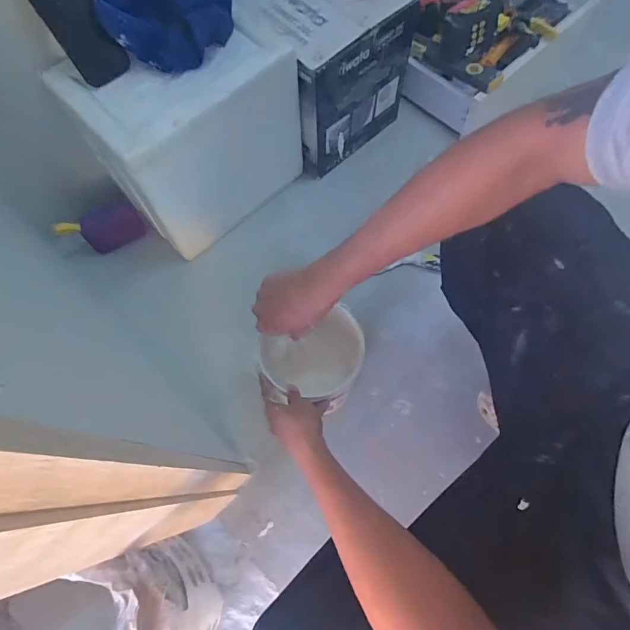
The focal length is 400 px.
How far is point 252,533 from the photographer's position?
0.701m

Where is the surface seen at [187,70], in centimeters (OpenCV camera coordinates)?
(-21.5, -41.0, 71.8)

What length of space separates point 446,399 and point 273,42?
0.734m

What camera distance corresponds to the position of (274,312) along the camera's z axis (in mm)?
520

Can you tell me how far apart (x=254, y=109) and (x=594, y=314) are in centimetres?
66.4

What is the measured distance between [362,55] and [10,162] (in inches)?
28.17

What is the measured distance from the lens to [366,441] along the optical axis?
765 mm

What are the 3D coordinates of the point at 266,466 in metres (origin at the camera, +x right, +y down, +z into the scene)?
(-0.094, 0.298, 0.757)

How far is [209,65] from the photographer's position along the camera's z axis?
2.392ft

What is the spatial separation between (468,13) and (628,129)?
759 millimetres

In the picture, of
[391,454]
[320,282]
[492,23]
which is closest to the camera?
[320,282]

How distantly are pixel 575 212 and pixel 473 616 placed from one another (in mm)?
459

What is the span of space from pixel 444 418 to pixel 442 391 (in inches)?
2.14

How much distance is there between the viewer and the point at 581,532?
0.371 meters

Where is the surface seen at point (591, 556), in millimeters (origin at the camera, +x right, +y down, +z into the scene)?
(266, 233, 361)

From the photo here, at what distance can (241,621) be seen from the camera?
0.680 meters

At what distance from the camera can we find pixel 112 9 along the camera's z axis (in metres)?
0.655

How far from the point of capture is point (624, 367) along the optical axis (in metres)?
0.425

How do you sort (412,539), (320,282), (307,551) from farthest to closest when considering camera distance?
(307,551) > (320,282) > (412,539)

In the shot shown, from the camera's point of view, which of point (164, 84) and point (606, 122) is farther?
point (164, 84)

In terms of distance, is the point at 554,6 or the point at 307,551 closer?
the point at 307,551

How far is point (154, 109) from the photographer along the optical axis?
2.305 feet

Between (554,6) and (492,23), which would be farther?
(554,6)
